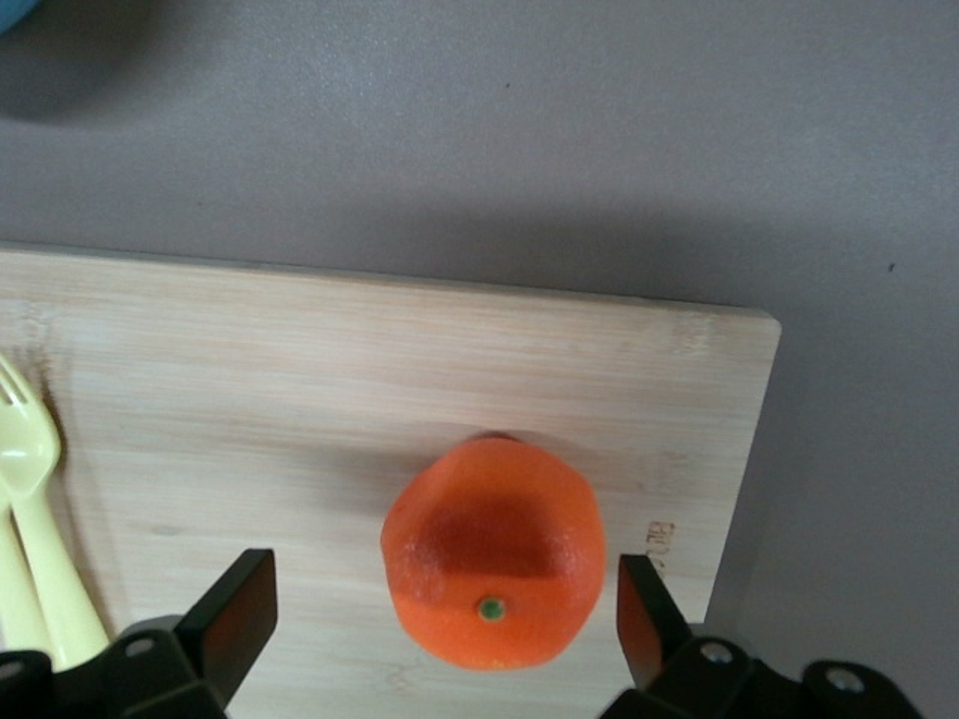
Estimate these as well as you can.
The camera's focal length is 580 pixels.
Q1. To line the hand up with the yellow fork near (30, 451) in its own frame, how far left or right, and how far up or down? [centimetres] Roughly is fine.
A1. 16cm to the left / 3cm up

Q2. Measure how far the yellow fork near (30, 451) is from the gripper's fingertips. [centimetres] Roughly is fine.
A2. 17cm

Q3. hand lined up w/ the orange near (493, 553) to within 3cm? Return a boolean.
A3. true

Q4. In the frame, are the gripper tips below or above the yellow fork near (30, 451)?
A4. below

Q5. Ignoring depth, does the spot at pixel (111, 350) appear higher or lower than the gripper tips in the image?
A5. higher

